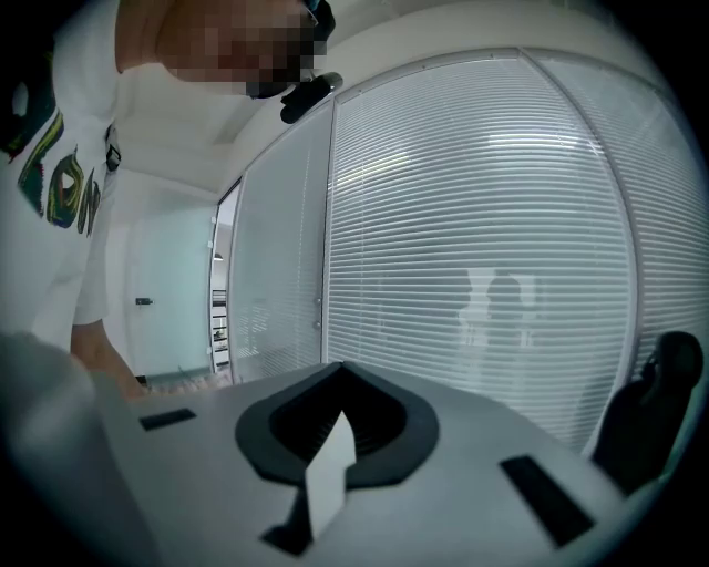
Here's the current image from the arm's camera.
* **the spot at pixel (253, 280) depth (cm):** 100.9
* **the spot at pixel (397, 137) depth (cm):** 52.2
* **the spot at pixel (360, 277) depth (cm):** 58.2
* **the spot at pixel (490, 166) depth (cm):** 35.8
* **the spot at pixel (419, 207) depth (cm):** 48.1
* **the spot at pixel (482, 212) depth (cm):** 38.1
